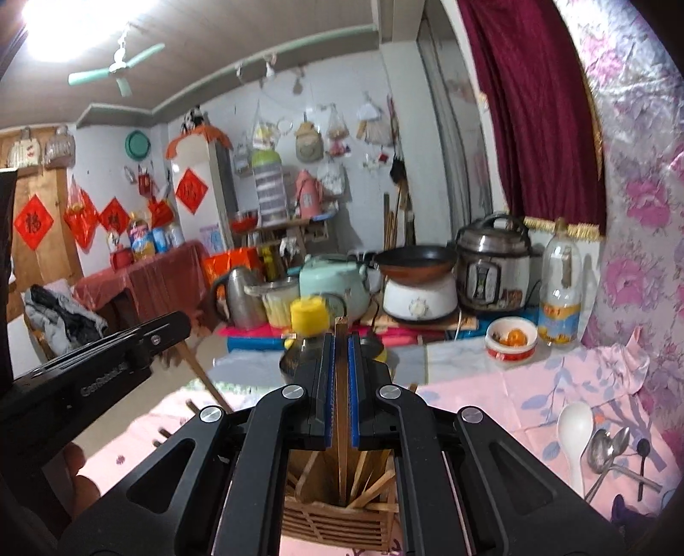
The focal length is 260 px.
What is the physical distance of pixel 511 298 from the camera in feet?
2.08

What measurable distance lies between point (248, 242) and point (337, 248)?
786 mm

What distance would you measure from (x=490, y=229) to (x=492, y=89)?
0.51 metres

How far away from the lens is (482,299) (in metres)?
0.66

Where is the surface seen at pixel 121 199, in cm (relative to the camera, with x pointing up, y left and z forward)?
(74.6, 222.3, 187.4)

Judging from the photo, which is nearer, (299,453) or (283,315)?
(299,453)

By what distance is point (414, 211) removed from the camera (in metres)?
2.01

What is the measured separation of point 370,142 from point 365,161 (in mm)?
174

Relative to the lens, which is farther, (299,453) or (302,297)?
(302,297)

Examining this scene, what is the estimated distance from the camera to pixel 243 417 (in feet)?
0.24

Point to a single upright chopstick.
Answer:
(341, 385)

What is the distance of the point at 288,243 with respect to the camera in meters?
1.92

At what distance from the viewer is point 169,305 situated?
4.921 ft

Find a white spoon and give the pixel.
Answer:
[575, 432]

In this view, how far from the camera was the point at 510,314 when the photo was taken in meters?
0.66

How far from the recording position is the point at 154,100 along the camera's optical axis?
64.51 inches

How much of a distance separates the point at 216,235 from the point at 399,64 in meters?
2.16

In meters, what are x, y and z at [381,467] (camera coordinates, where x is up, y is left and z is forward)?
(-0.171, -0.034, 0.184)

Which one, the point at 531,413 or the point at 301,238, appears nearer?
the point at 531,413
